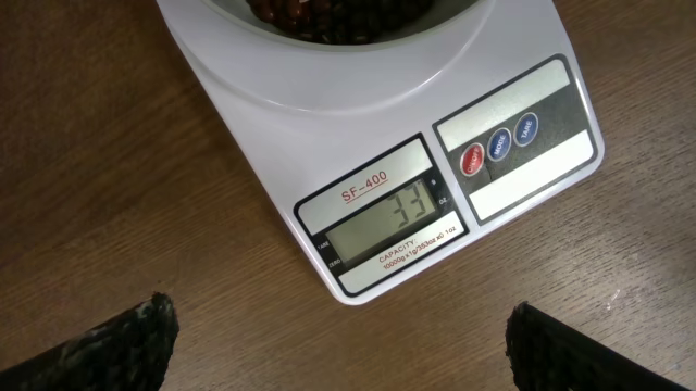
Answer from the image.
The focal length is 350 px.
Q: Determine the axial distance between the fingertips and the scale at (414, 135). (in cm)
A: 8.5
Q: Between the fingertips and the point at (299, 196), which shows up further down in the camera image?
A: the fingertips
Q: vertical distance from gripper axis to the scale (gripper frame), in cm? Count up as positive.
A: 2.7
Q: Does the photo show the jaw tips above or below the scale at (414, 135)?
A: below
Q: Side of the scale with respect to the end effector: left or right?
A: right
